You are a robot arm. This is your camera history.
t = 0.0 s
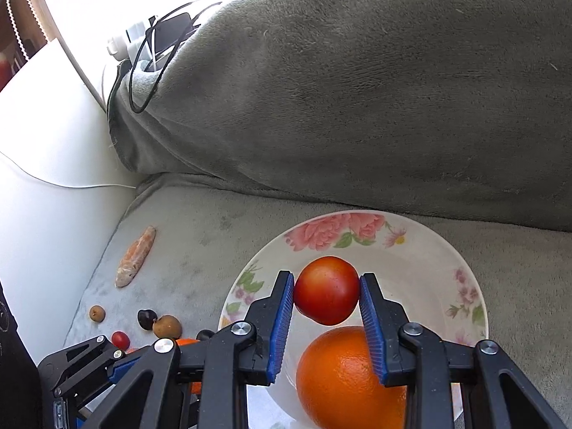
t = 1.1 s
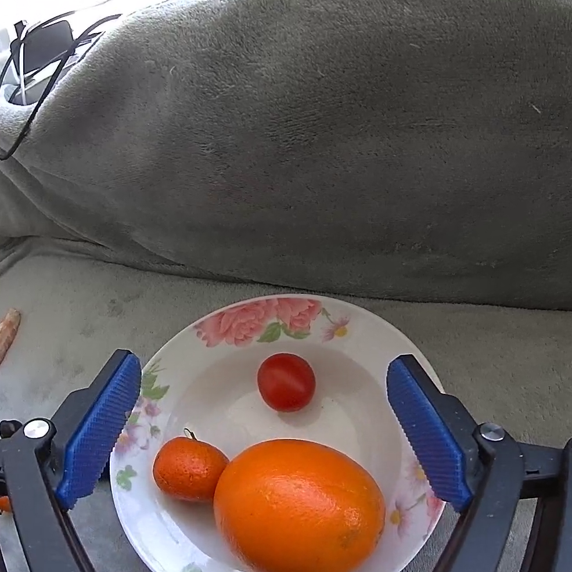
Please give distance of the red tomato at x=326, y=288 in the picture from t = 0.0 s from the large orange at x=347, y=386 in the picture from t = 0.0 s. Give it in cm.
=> Close to 4.6 cm.
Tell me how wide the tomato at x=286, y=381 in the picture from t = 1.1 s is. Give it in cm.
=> I'd estimate 3.1 cm.
